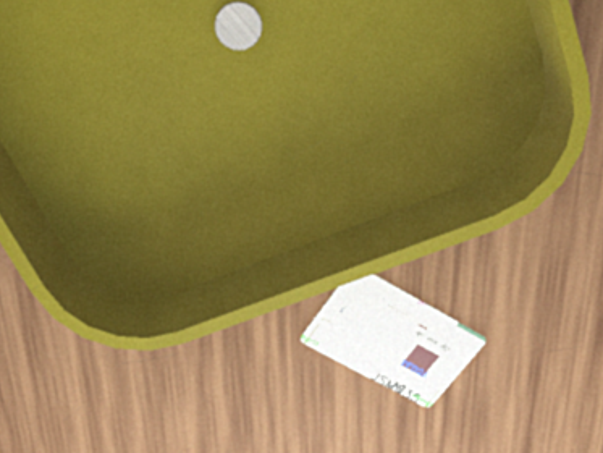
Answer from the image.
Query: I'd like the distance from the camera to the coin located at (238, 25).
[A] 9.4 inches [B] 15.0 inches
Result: B
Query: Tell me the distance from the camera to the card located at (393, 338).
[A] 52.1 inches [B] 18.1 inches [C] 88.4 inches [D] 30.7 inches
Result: B
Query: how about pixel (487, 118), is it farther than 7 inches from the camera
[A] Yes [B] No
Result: A
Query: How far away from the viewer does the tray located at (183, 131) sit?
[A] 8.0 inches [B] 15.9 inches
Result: B
